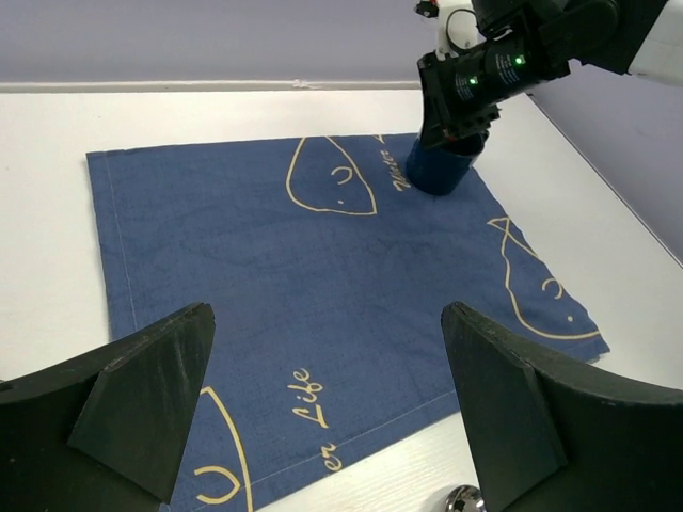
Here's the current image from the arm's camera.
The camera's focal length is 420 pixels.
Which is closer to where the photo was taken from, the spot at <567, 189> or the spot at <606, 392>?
The spot at <606, 392>.
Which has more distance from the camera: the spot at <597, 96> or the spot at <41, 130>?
The spot at <597, 96>.
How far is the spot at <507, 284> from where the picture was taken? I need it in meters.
0.539 meters.
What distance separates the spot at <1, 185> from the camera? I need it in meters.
0.440 meters.
